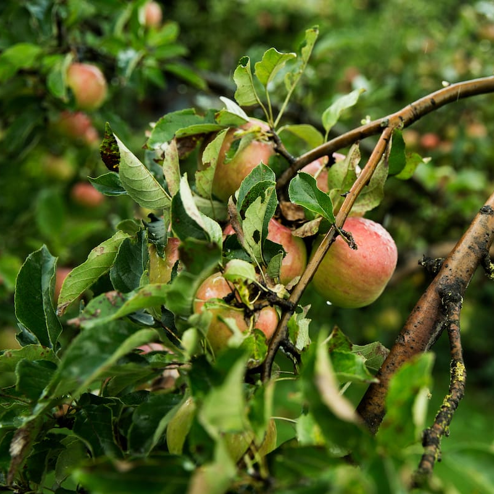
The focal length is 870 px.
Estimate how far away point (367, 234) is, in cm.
68.3
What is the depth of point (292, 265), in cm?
65.1
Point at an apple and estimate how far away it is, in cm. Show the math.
Location: (357, 265)
Endpoints: (331, 303), (383, 226)
Span in the image = √((383 - 331)² + (303 - 226)²) = 93 px
True span ≈ 7.2 cm
Depth = focal length · true span / span in the image = 870 · 7.2 / 93 = 67.4 cm
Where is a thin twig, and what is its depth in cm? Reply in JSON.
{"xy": [425, 108], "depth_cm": 68.3}
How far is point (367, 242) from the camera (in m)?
0.679
